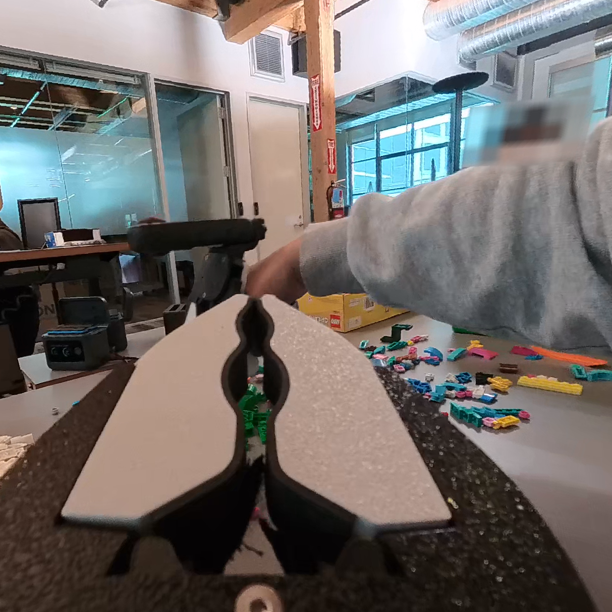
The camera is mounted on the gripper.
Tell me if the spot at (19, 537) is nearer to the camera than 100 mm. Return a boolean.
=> True
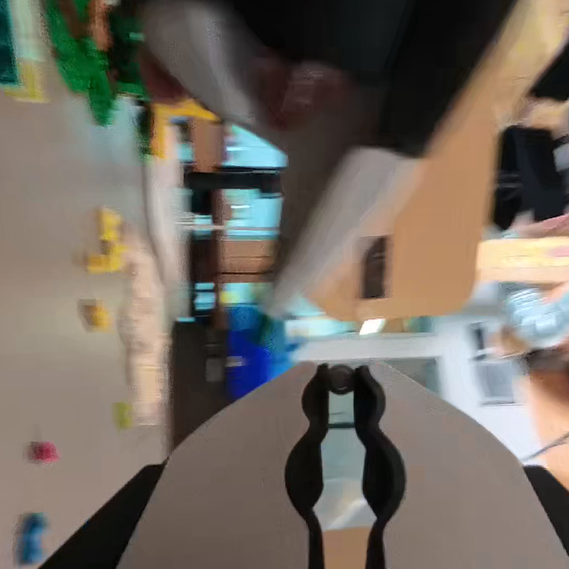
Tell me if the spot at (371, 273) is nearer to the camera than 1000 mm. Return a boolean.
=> True
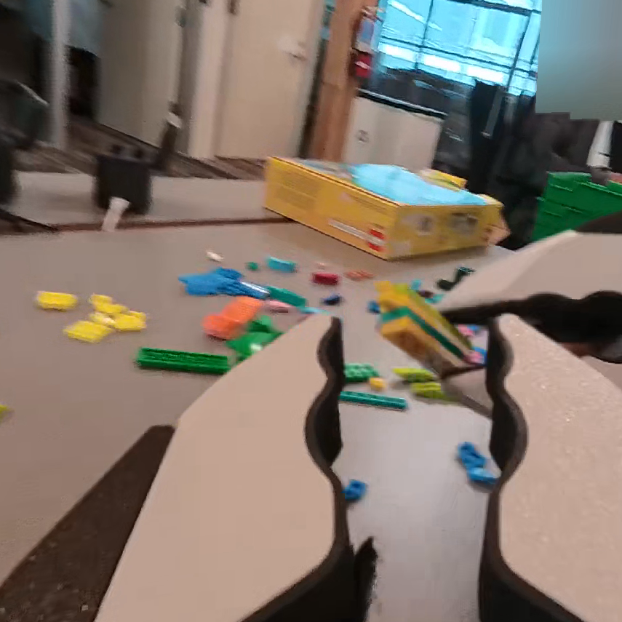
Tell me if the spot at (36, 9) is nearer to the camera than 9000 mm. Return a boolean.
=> True
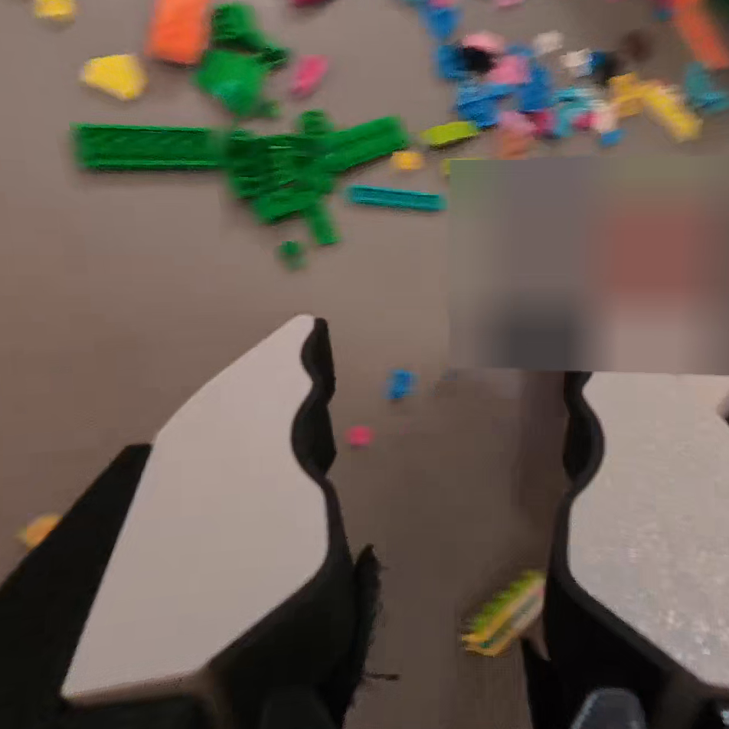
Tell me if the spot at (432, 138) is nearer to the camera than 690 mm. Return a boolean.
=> True
